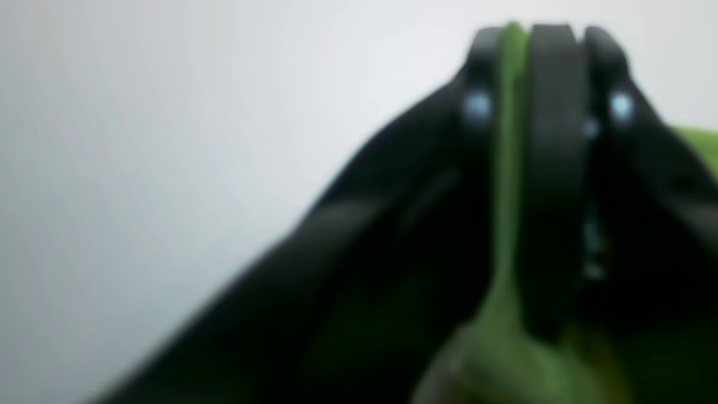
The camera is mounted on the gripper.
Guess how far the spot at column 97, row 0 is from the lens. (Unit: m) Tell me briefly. In this image, the depth of the spot at column 97, row 0 is roughly 0.146 meters.
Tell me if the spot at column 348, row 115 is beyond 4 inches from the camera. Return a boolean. True
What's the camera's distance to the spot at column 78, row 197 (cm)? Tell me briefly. The range from the camera to the spot at column 78, row 197 is 14.0 centimeters.
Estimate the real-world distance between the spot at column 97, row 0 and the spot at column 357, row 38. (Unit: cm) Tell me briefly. The spot at column 97, row 0 and the spot at column 357, row 38 are 4.9 centimeters apart.
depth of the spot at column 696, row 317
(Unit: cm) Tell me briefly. The spot at column 696, row 317 has a depth from the camera of 7.3 centimeters.
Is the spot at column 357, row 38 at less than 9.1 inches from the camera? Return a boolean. True
